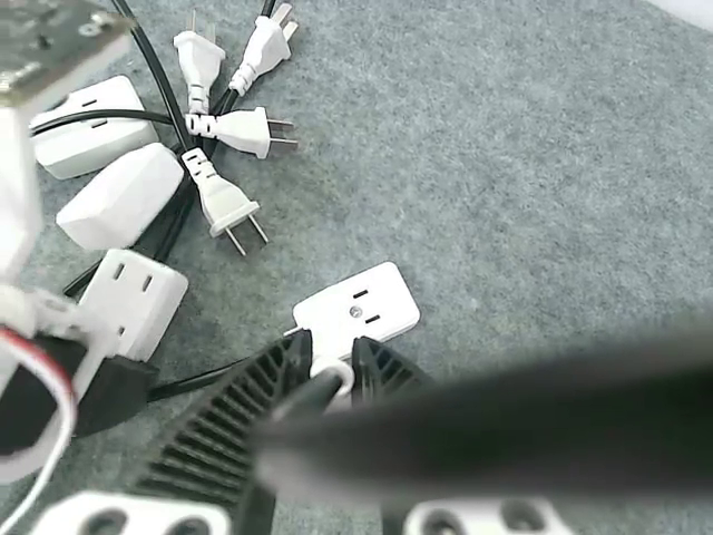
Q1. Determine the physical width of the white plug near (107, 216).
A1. 0.028 metres

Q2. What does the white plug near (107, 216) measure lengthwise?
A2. 0.055 metres

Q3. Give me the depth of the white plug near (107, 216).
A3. 0.193 metres

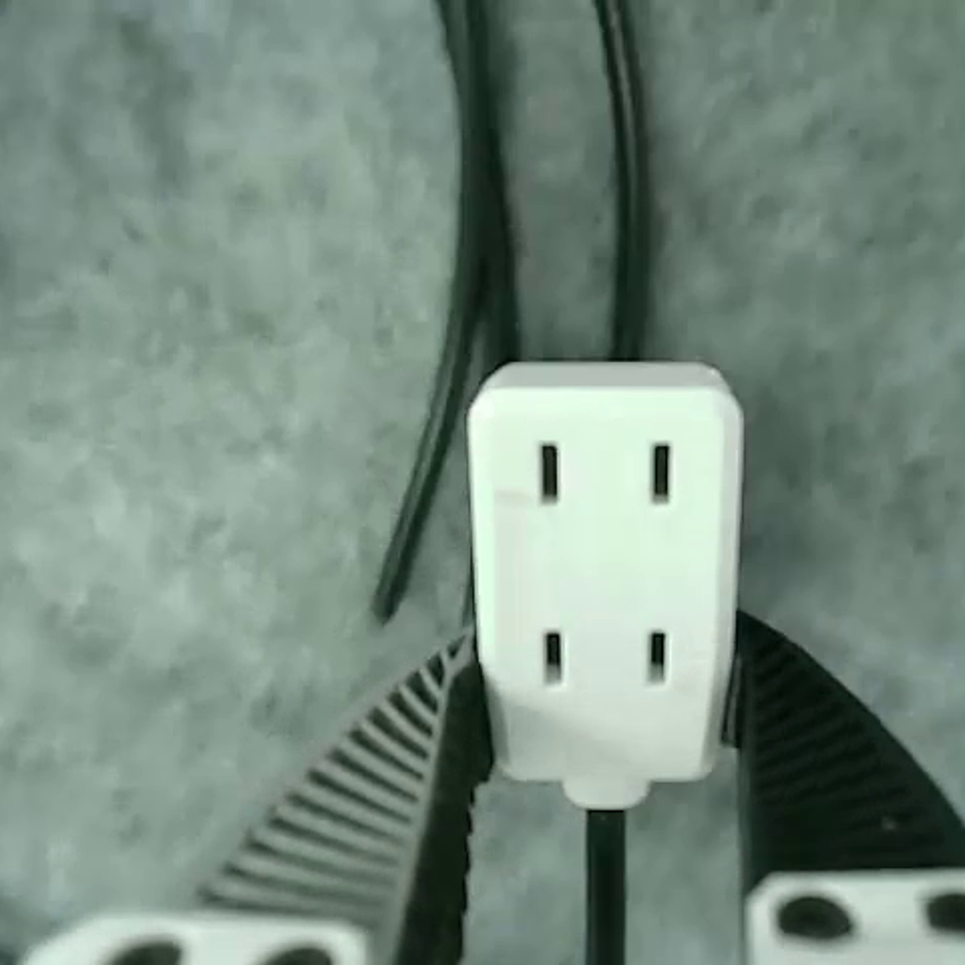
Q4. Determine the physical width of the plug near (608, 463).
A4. 0.029 metres

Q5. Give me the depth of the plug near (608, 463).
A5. 0.095 metres

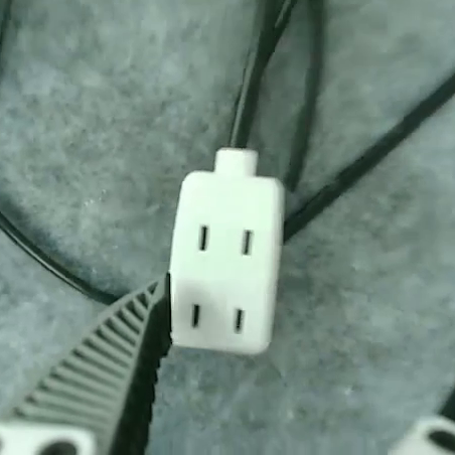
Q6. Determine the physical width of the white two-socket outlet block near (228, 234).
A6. 0.029 metres

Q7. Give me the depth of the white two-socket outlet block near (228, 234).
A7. 0.121 metres

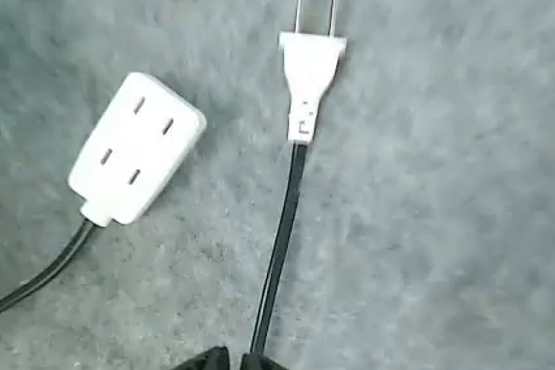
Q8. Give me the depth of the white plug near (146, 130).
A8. 0.208 metres

